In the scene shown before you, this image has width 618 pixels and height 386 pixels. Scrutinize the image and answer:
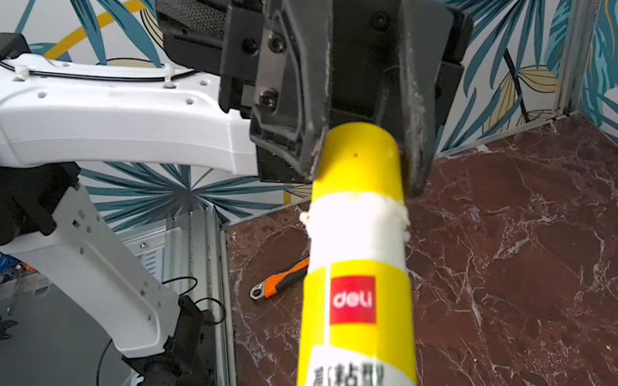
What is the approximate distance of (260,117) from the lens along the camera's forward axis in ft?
0.57

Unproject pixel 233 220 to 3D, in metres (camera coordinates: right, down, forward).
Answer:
(-0.141, 0.047, 0.891)

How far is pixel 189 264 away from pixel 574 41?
776 mm

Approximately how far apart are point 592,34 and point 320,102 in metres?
0.83

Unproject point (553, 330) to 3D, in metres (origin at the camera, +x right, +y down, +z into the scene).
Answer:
(0.321, 0.167, 0.560)

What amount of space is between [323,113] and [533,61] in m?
0.82

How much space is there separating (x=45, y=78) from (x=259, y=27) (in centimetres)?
20.8

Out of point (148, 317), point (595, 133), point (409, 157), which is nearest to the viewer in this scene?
point (409, 157)

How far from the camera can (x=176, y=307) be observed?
51.3cm

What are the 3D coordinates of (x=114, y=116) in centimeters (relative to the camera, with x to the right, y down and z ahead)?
(-12.1, -4.6, 29.4)

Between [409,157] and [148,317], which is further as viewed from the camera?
[148,317]

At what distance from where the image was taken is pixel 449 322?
601 mm

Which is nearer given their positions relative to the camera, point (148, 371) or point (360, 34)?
point (360, 34)

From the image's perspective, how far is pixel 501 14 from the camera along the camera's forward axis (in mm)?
716

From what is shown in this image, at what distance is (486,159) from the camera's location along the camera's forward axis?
783 millimetres

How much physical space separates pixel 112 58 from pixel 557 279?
693 millimetres

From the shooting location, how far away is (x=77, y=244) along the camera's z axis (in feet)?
1.29

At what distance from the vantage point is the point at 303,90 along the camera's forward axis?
0.13 meters

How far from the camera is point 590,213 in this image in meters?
0.66

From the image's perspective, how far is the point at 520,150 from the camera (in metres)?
0.78

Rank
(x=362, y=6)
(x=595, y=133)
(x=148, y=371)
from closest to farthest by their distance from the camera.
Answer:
(x=362, y=6), (x=148, y=371), (x=595, y=133)

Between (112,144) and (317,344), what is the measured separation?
0.26 metres

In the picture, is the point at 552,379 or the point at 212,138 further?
the point at 552,379
